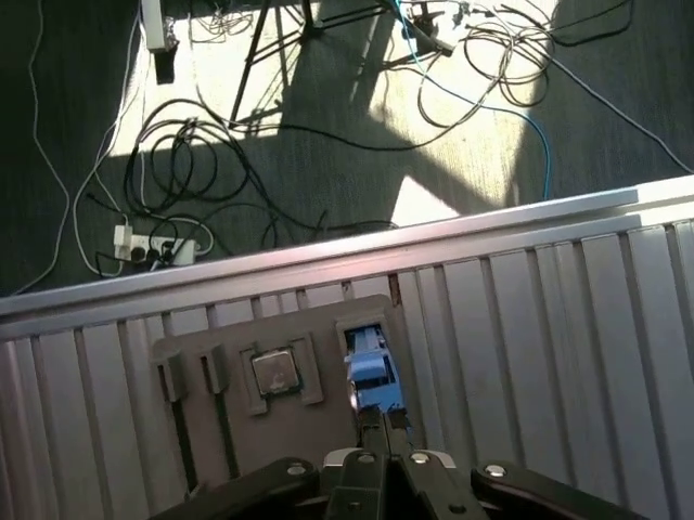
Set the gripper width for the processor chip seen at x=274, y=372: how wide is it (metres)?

0.034m.

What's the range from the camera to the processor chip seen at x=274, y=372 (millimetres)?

347mm.

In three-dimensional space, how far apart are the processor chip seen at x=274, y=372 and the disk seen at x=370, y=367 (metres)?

0.164m.

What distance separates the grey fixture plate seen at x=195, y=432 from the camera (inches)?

14.1in.

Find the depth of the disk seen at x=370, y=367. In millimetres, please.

203mm.

